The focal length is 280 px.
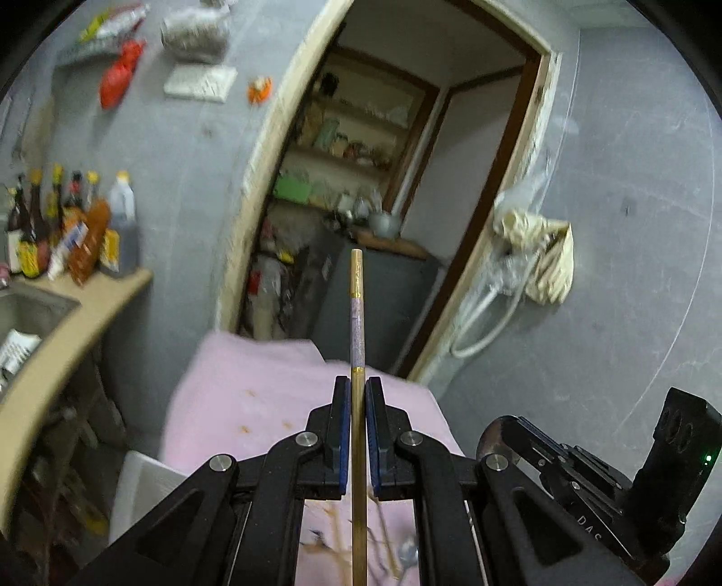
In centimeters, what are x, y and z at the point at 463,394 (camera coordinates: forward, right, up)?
(95.0, 39.4, -29.6)

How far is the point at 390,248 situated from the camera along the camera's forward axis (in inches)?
45.79

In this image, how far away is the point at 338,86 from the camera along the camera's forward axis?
1469 mm

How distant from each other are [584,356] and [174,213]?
43.48 inches

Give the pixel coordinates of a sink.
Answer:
[27,311]

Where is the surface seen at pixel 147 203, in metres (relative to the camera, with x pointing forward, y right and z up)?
(0.509, -0.525, 0.279)

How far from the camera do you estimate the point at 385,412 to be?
96mm

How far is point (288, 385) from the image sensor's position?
17.51 inches

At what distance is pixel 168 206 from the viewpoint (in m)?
0.533

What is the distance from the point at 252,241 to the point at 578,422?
3.270ft

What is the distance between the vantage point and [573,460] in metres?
0.141

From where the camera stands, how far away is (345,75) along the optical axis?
1.437m

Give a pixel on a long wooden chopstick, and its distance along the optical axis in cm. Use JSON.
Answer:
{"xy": [357, 325], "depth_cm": 14.4}

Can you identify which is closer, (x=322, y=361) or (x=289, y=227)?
(x=322, y=361)

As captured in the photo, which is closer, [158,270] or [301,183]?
[158,270]

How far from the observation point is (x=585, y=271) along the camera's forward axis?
22.34 inches

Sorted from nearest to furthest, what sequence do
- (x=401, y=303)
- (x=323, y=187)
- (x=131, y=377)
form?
1. (x=131, y=377)
2. (x=401, y=303)
3. (x=323, y=187)

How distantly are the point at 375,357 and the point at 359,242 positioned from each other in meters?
0.584

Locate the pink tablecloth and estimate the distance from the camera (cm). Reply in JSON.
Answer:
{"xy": [253, 397], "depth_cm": 39.3}

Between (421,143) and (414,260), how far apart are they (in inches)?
42.25
